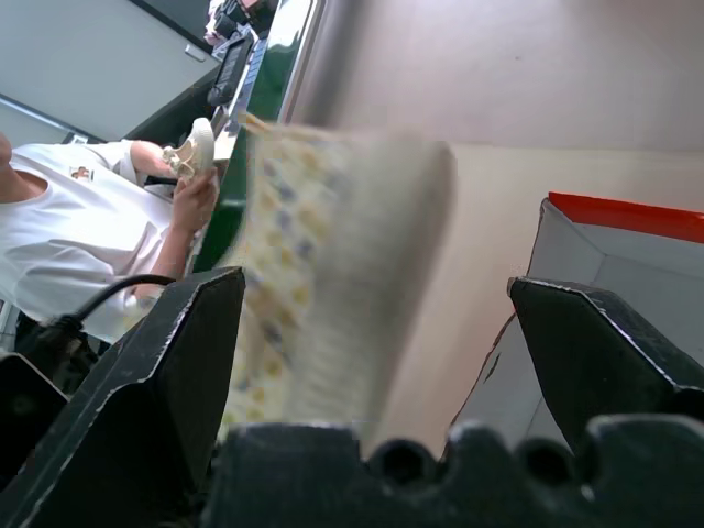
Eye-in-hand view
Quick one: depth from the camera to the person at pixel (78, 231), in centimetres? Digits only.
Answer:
87.2
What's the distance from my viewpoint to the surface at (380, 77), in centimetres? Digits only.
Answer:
44.5
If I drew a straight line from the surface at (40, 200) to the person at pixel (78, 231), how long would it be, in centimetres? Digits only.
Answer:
10.2
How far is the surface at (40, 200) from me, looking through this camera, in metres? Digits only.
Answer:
0.871
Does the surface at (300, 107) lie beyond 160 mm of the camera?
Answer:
Yes.
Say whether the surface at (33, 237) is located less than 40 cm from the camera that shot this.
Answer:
No.
